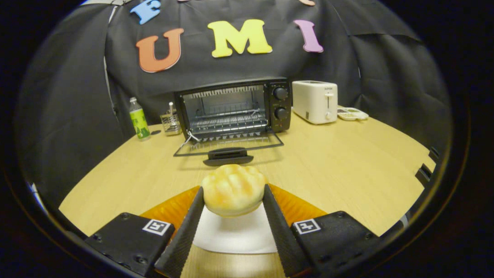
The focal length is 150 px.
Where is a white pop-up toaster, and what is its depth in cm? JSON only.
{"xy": [314, 93], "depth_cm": 42.7}
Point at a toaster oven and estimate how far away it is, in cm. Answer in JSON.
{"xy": [233, 114], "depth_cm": 60.8}
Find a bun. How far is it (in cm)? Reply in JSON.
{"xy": [233, 185], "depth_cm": 13.0}
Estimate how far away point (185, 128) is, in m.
0.437
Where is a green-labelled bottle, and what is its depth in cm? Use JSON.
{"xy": [136, 110], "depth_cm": 50.7}
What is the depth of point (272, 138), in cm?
42.9
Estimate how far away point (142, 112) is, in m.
0.539
